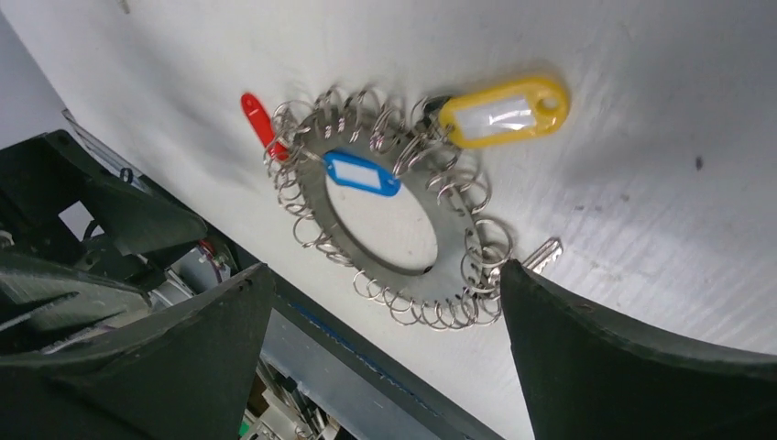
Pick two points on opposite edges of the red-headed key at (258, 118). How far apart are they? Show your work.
Physical span ≈ 4.6 cm
Opposite edges: (244, 93), (282, 160)
Span in the image = √((282 − 244)² + (160 − 93)²) = 77 px
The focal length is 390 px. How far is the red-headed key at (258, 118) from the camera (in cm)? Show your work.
Distance from the camera = focal length × physical span ÷ span in the image = 390 × 4.6 ÷ 77 = 23.3 cm
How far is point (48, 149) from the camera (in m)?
0.27
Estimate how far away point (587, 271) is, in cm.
16.5
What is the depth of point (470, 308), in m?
0.24
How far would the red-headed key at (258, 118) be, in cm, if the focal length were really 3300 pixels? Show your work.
Distance from the camera = focal length × physical span ÷ span in the image = 3300 × 4.6 ÷ 77 = 197.1 cm
